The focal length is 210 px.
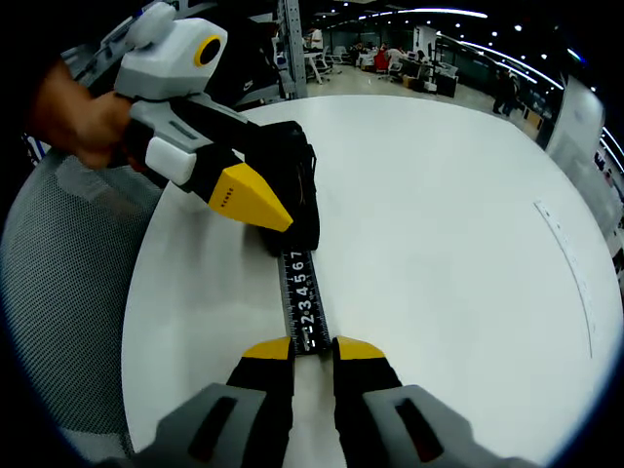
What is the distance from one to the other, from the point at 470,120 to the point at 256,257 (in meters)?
0.623

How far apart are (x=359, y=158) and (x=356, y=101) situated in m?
0.268

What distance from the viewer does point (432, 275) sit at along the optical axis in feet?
0.477

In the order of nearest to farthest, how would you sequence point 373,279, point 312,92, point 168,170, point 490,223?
point 168,170
point 373,279
point 490,223
point 312,92

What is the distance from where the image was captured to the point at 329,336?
11.7 centimetres

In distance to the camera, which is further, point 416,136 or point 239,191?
point 416,136

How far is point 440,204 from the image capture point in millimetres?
189

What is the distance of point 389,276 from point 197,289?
158 mm

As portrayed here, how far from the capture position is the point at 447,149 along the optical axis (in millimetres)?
259

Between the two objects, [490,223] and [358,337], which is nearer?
[358,337]

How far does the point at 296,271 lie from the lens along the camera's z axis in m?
0.144

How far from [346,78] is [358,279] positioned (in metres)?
4.944

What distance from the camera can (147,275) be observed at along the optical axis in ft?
0.534

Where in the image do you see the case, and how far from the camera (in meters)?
(293, 200), 0.131 meters

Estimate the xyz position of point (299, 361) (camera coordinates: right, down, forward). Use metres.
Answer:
(-0.010, 0.076, 0.116)

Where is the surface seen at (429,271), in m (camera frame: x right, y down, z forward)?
(0.092, 0.024, 0.148)

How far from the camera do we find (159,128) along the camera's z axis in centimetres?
8.1

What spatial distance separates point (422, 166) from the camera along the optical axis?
230 mm
